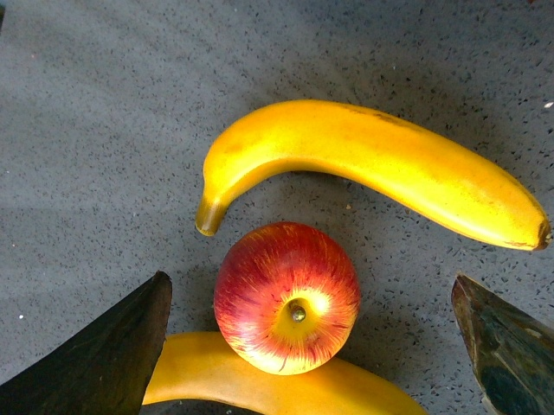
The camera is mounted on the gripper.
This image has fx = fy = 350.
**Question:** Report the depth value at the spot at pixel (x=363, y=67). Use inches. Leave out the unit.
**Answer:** 8.3

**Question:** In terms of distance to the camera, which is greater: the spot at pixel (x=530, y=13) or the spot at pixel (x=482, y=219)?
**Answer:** spot at pixel (x=530, y=13)

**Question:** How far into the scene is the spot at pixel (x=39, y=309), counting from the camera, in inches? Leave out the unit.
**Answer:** 12.9

